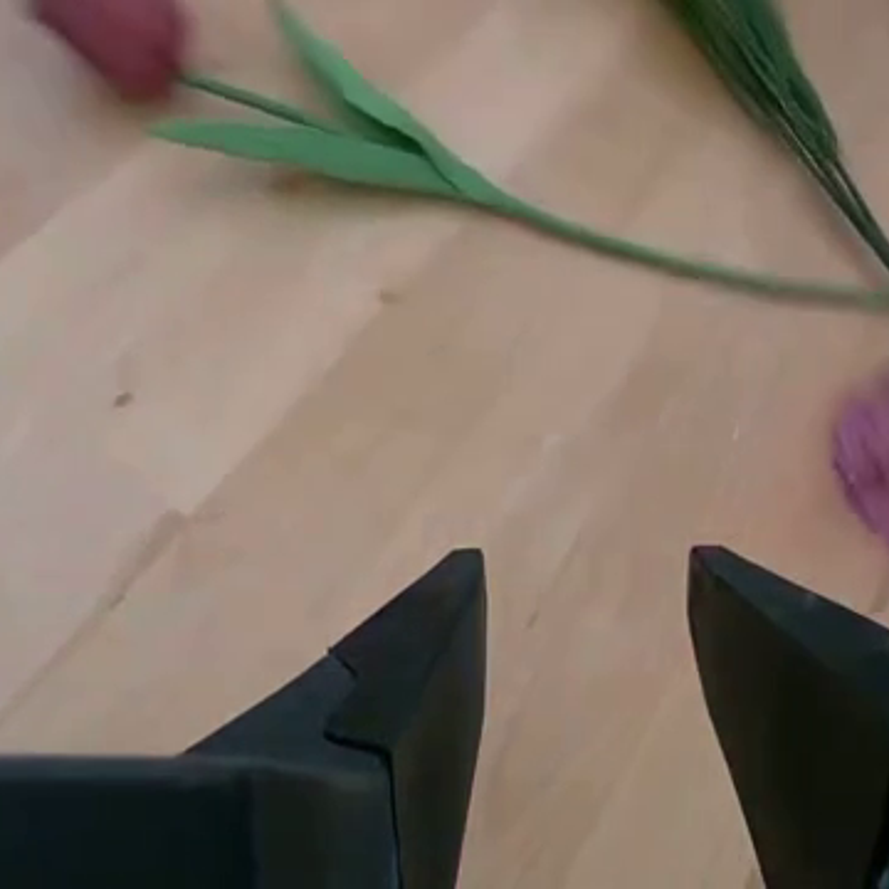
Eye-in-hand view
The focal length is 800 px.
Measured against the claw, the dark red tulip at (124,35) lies left.
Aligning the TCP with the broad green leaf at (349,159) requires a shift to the left.
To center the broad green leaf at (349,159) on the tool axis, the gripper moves 6.4 cm to the left and 5.7 cm up.
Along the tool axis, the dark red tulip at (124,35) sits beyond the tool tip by 17.6 cm.
